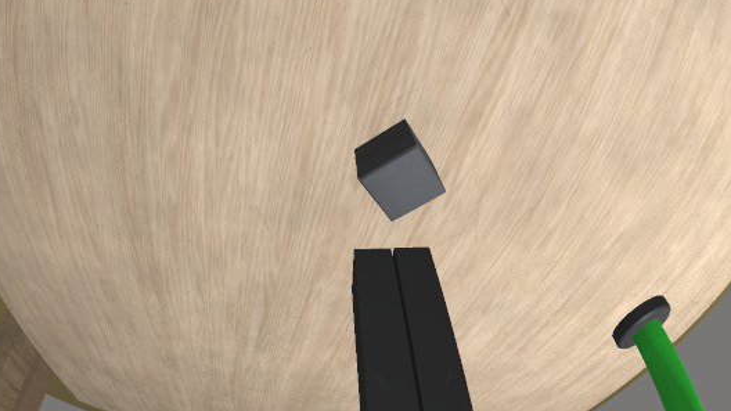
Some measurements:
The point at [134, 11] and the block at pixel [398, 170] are 155 millimetres apart.
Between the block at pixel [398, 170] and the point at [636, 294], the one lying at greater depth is the point at [636, 294].
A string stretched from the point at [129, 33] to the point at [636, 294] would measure 510 millimetres.
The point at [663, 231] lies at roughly 262 millimetres from the camera.
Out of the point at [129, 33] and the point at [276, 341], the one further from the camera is the point at [276, 341].
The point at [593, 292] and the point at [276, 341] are 313 millimetres apart.
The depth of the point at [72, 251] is 220 millimetres.
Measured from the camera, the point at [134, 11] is 130 millimetres away.
